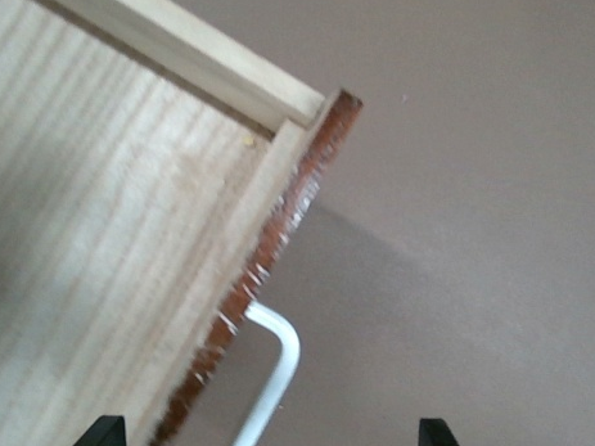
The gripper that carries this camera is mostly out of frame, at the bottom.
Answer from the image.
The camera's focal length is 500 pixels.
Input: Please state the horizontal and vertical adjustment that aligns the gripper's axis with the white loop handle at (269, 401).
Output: Left by 0.6 inches, down by 2.2 inches
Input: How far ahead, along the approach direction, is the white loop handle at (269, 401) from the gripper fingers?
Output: Approx. 7.1 inches
